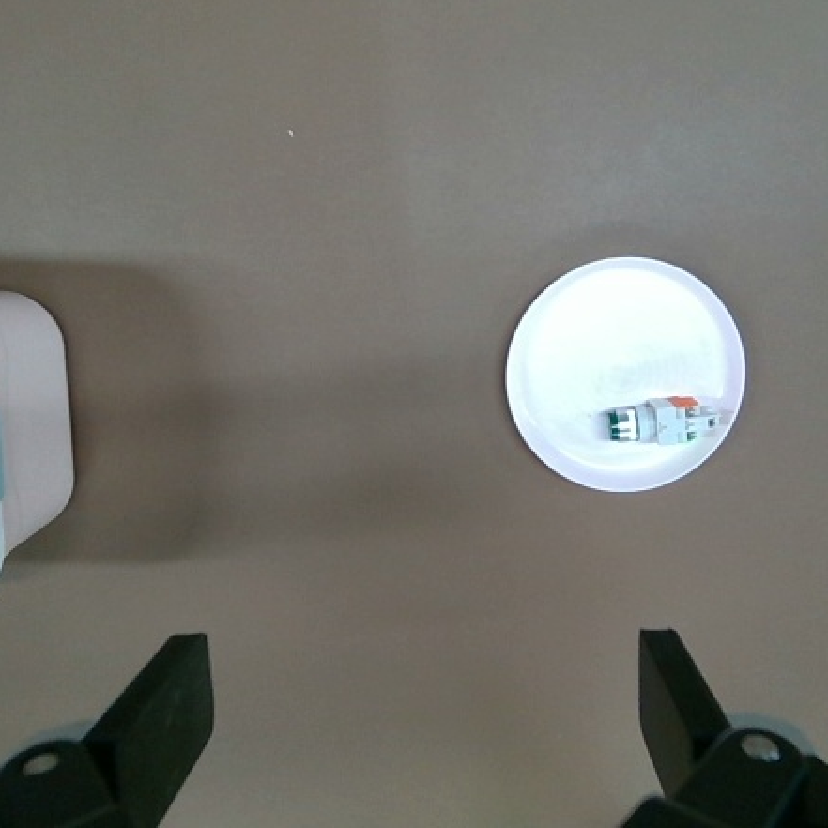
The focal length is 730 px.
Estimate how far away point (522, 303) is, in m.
0.58
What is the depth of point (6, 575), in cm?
62.8
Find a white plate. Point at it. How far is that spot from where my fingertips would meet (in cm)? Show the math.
Where the fingertips would meet: pixel (425, 644), depth: about 16.4 cm
White plate: pixel (626, 331), depth: about 57.4 cm
Ahead = object depth - fingertip depth = 57.4 - 16.4 = 41.0 cm
Right of the fingertips: about 13.1 cm
Down from the fingertips: about -9.8 cm
Straight-line distance = sqrt(ahead^2 + right^2 + down^2) = sqrt(41.0^2 + 13.1^2 + (-9.8)^2) = 44.1 cm
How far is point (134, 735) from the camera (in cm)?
11.4
